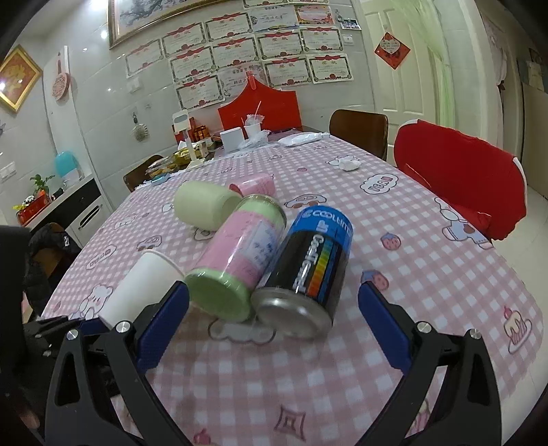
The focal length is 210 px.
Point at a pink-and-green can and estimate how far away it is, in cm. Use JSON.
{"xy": [236, 257], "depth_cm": 17.8}
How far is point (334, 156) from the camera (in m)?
0.522
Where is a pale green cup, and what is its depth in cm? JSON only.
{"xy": [202, 203], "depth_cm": 29.1}
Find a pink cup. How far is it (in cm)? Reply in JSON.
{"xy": [255, 185], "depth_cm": 33.1}
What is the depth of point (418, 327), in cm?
6.3
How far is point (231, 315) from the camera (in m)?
0.177
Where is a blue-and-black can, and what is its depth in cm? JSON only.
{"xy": [308, 270], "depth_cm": 14.2}
